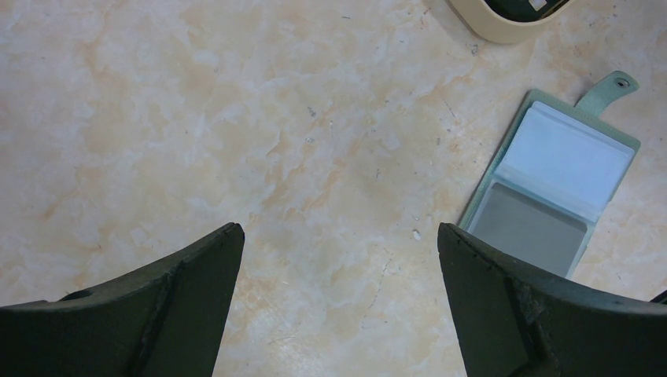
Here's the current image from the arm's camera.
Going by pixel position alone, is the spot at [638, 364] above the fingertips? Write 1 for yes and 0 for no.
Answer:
0.
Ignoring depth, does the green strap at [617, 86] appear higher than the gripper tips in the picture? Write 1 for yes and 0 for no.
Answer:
1.
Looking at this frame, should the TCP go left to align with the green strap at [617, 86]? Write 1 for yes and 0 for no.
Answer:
0
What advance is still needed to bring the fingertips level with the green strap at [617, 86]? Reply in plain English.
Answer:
Roughly 6.3 inches ahead of the tips.
